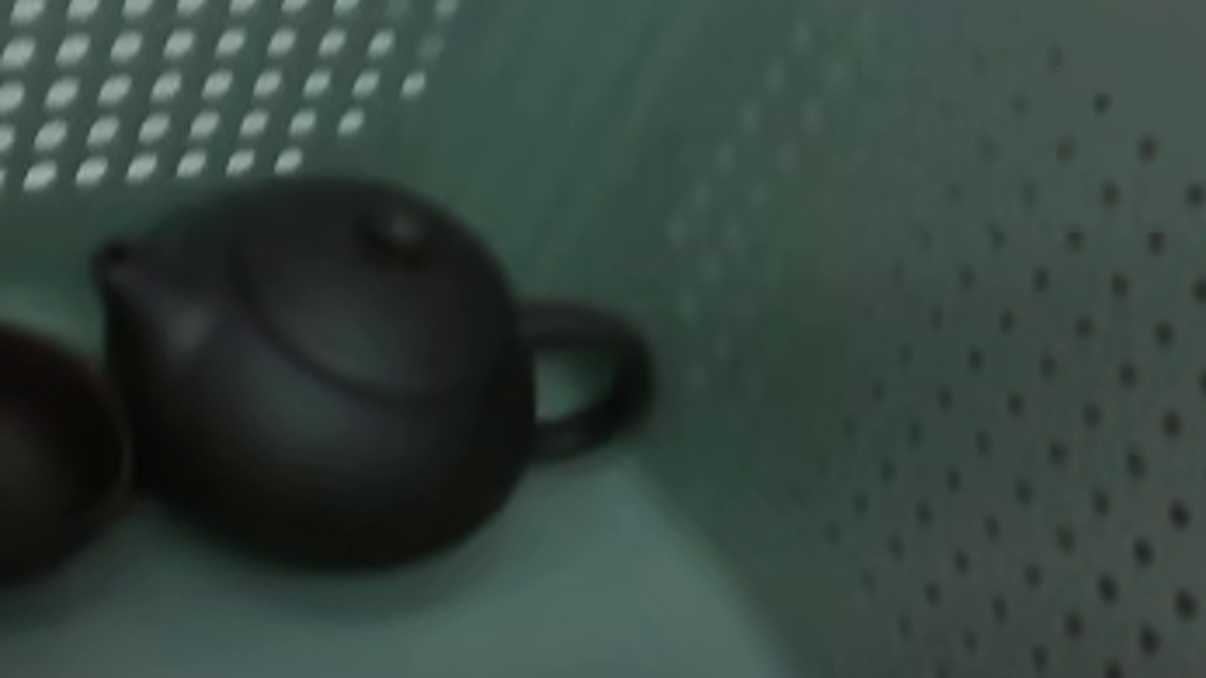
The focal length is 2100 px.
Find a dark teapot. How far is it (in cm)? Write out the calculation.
Location: (324, 349)
Opposite edges: (326, 180), (435, 550)
Span in pixels = sqrt((435 - 326)**2 + (550 - 180)**2) = 386 px
Actual span ~ 7.0 cm
Depth = focal length * actual span / span in pixels = 2100 * 7.0 / 386 = 38.1 cm
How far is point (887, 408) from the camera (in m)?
0.36
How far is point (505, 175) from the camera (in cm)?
42.0
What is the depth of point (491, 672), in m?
0.38
